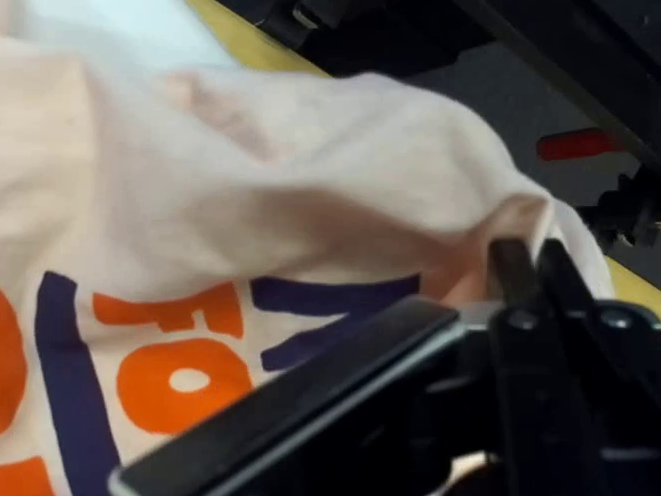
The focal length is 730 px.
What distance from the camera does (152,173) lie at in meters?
0.161

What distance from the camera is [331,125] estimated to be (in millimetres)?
158

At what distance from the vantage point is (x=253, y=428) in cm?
10.1

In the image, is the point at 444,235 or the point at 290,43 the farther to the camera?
the point at 290,43

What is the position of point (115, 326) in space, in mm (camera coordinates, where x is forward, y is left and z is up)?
(180, 50, -18)

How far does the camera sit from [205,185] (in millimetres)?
157

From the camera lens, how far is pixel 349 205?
153mm

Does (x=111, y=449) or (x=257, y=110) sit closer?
(x=257, y=110)

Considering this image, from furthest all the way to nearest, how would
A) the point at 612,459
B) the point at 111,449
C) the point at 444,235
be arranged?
the point at 111,449 → the point at 444,235 → the point at 612,459

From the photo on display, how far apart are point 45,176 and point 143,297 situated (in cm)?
3.4

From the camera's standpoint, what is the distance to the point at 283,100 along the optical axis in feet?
0.531

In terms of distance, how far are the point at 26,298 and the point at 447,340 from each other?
108 mm

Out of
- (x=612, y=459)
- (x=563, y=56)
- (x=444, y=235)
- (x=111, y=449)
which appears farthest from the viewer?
(x=563, y=56)

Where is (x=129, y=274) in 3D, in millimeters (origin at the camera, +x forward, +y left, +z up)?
(172, 45, -6)

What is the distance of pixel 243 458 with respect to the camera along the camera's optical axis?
9.6cm

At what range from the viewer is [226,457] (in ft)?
0.313

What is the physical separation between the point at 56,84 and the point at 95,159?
0.058ft

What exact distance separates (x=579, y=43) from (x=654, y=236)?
16.2 centimetres

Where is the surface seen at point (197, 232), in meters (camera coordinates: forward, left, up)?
(0.165, 0.029, 0.004)

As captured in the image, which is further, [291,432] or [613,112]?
[613,112]

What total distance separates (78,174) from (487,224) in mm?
92

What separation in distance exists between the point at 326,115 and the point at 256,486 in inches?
3.44

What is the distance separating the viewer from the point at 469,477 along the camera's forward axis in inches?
3.33
